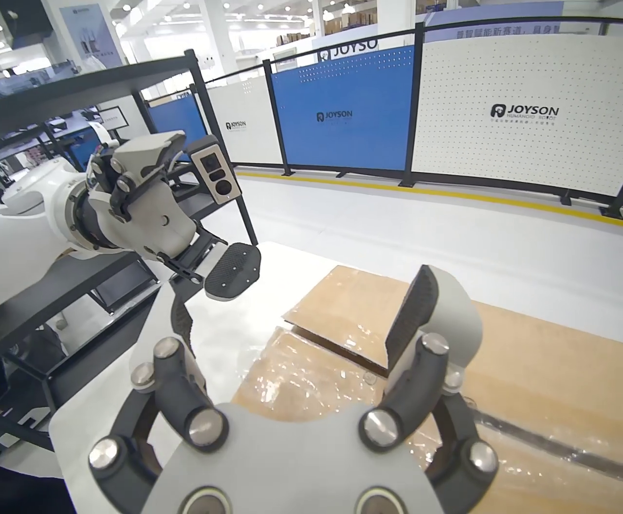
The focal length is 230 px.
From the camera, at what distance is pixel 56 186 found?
0.20 metres

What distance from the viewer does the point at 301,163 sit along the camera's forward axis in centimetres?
247.1

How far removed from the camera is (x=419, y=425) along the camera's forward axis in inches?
2.42

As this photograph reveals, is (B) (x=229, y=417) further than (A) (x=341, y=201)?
No

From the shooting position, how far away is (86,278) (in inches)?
18.12

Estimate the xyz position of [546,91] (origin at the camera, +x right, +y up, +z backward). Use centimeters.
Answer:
(144.0, 99.7, -122.3)

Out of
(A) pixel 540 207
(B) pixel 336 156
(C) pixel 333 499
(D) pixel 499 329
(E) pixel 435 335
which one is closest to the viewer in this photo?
(C) pixel 333 499

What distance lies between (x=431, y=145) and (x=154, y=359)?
7.004ft

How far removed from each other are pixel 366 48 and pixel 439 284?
2155 millimetres

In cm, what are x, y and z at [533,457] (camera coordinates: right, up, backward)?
(13.6, -11.7, -12.4)

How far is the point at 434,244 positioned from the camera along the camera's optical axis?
1.44 metres

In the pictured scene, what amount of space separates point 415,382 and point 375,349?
13.8 cm

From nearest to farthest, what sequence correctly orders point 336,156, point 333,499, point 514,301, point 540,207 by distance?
point 333,499 → point 514,301 → point 540,207 → point 336,156

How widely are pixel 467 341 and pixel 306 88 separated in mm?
2360

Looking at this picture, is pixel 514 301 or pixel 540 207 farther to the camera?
pixel 540 207

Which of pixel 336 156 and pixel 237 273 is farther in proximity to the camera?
pixel 336 156

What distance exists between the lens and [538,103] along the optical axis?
127.7cm

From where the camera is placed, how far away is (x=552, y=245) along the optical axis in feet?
4.20

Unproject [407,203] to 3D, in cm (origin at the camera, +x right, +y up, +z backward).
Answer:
(81.5, 42.7, -184.5)

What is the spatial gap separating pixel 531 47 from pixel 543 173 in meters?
0.78

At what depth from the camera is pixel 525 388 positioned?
15.4 cm

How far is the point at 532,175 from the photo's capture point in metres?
1.51

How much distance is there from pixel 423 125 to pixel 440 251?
0.99 metres
